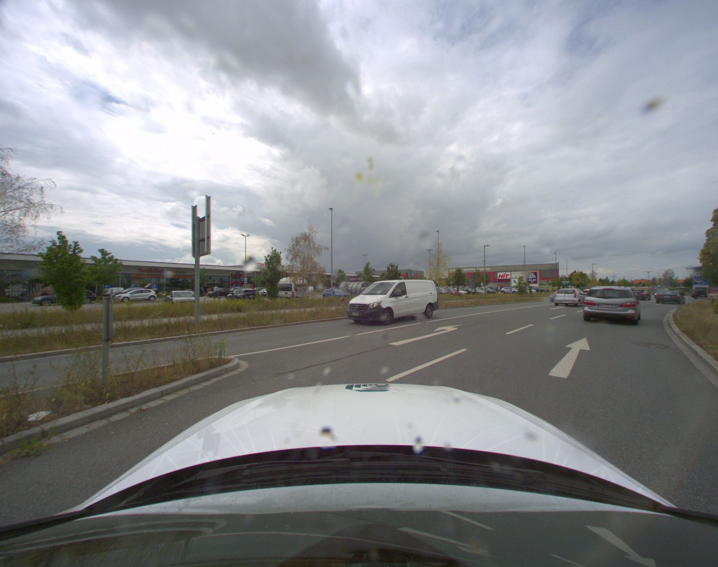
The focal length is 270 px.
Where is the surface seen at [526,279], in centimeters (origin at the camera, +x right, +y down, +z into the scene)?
(2991, -51, 4945)

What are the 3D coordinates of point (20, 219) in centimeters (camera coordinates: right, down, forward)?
(-1561, -282, 1221)

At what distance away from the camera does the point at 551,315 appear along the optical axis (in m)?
13.8

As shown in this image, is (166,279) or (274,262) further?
(166,279)

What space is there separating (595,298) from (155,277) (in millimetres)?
65720

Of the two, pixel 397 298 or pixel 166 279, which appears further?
pixel 166 279

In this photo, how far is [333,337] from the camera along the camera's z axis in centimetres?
793

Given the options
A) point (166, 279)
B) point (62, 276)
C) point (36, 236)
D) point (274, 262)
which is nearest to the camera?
point (36, 236)

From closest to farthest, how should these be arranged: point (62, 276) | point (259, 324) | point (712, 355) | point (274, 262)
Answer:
1. point (712, 355)
2. point (259, 324)
3. point (62, 276)
4. point (274, 262)

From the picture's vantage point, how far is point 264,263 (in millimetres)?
24817

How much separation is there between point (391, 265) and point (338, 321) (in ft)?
82.3

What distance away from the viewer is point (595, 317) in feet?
37.8

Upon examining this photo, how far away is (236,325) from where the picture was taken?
9.94 meters

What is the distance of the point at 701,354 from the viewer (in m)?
5.66

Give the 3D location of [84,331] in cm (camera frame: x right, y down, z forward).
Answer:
(-845, 149, 814)

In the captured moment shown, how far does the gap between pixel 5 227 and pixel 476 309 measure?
23.5 meters

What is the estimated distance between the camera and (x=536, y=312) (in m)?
15.6

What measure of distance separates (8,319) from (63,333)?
5048 millimetres

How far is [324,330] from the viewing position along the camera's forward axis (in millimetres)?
9485

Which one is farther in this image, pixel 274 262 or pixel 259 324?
pixel 274 262

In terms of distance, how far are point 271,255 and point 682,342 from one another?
24.5 meters

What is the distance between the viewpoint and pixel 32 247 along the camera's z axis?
35.9ft

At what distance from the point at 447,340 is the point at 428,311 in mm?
5962
